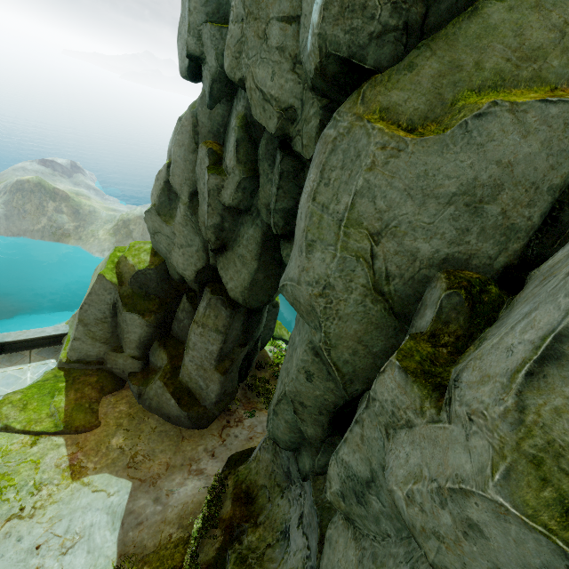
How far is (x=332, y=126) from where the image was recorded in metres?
3.71

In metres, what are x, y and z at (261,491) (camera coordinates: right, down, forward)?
(-0.63, 5.72, 7.88)

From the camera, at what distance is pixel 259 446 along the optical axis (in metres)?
8.49

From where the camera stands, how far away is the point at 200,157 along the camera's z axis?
31.3 feet

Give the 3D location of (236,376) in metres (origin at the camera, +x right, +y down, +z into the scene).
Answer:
(-2.34, 4.53, 14.00)

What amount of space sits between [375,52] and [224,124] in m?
7.39

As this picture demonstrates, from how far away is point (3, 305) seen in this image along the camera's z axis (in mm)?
35406

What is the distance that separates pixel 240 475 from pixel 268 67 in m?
10.3

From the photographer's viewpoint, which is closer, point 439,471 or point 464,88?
point 439,471

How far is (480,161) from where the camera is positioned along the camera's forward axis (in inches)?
123

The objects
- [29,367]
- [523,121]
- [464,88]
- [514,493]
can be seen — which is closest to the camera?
[514,493]

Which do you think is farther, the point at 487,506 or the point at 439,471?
the point at 439,471

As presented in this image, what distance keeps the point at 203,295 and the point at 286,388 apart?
28.6 feet

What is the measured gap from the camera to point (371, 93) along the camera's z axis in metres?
3.45

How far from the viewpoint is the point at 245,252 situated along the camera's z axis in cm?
970

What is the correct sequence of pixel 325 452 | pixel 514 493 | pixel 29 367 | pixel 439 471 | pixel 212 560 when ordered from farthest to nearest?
pixel 29 367, pixel 212 560, pixel 325 452, pixel 439 471, pixel 514 493

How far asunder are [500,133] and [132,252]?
14957 millimetres

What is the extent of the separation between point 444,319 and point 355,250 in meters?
1.26

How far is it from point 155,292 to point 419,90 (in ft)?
46.8

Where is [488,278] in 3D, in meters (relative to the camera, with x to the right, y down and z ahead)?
(2.39, -0.07, 3.33)

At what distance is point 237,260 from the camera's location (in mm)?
10172

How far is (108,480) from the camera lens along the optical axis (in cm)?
1117

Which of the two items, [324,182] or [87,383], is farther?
[87,383]
